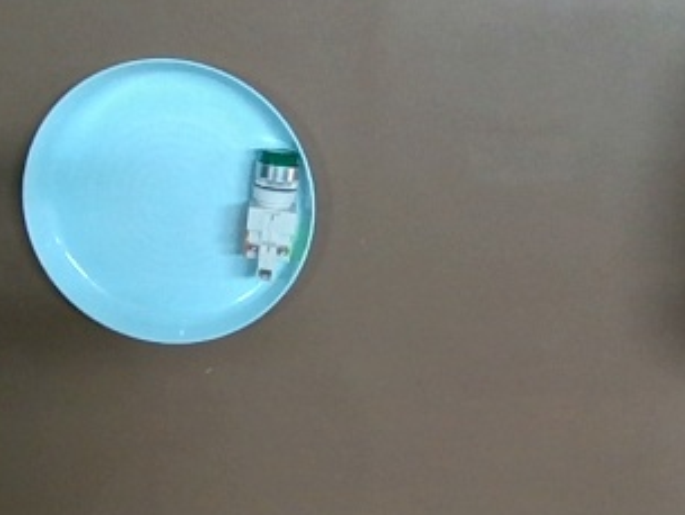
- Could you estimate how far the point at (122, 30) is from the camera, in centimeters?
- About 54 centimeters.
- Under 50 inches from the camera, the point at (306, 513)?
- yes
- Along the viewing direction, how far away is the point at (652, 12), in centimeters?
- Around 55 centimeters.
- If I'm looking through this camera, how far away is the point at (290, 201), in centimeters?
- About 54 centimeters.
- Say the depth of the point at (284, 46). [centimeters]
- The point at (284, 46) sits about 55 centimeters away.
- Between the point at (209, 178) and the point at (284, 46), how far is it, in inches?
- About 4 inches apart.
